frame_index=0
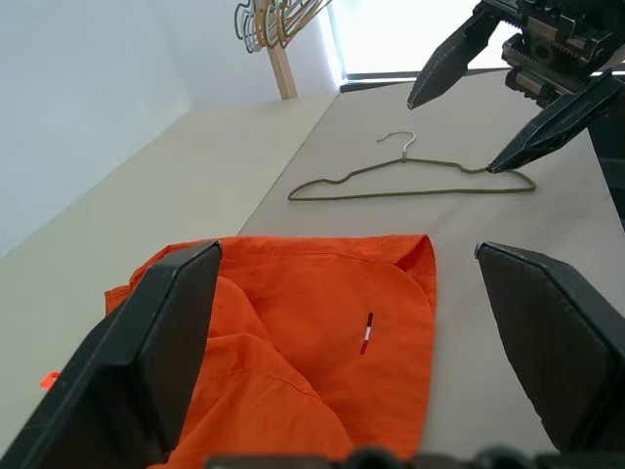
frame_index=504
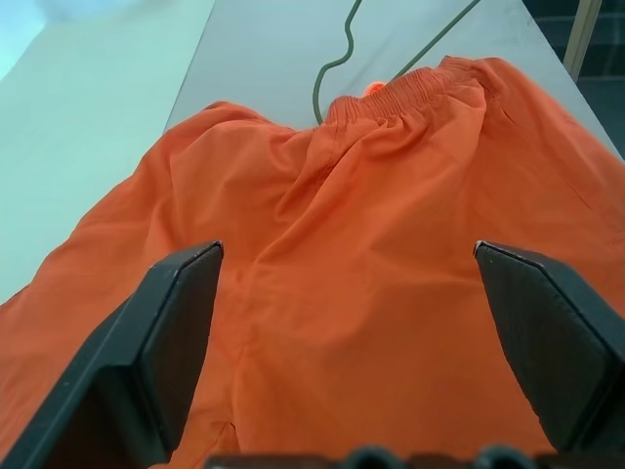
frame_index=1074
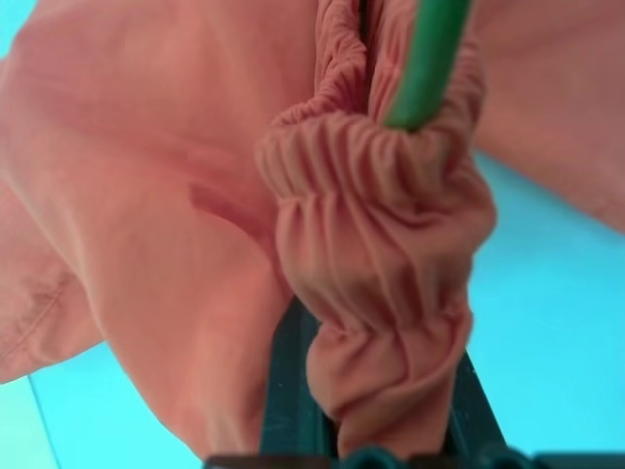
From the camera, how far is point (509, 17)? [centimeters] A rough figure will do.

13 cm

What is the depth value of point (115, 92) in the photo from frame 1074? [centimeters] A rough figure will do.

12 cm

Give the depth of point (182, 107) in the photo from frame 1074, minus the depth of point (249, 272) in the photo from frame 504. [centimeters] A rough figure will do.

-16 cm

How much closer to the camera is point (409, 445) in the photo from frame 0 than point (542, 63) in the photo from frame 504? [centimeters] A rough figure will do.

10 cm

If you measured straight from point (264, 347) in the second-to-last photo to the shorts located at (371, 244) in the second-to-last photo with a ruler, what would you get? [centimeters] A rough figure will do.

9 cm

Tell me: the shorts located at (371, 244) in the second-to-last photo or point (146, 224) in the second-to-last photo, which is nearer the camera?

the shorts located at (371, 244) in the second-to-last photo

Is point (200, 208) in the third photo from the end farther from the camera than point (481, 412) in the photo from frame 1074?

yes

